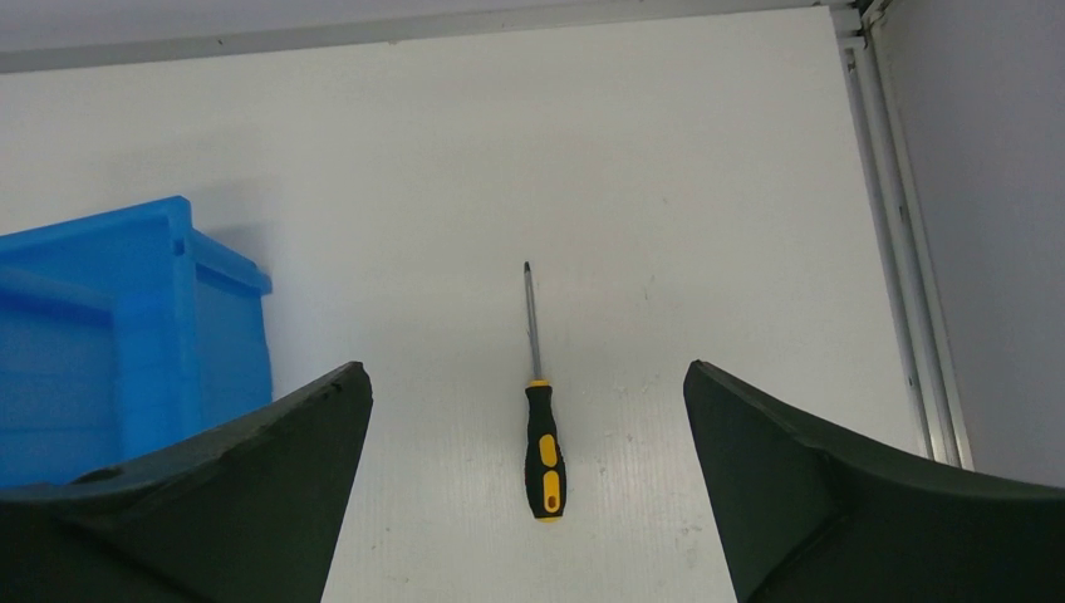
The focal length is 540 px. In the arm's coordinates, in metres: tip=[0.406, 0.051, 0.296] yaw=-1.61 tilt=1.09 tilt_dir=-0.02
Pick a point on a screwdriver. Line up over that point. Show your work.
Screwdriver: pixel (545, 465)
Going straight down, the gripper lands at: (546, 404)
Gap right in the image ≈ -0.001 m
Gap up in the image ≈ -0.044 m
Image right, in the arm's axes = (cos(yaw), sin(yaw)) = (cos(-1.61), sin(-1.61)) = (-0.039, -0.999)
Image up, in the arm's axes = (-sin(yaw), cos(yaw)) = (0.999, -0.039)
Move = gap right × image right + gap up × image up = -0.001 × (-0.039, -0.999) + (-0.044) × (0.999, -0.039) = (-0.044, 0.003) m
New position = tip + move = (0.406, 0.051) + (-0.044, 0.003) = (0.362, 0.054) m
Distance to move = √((-0.044)² + 0.003²) = 0.044 m
Lined up already (within 0.02 m)? 0.044 ≥ 0.02, so no
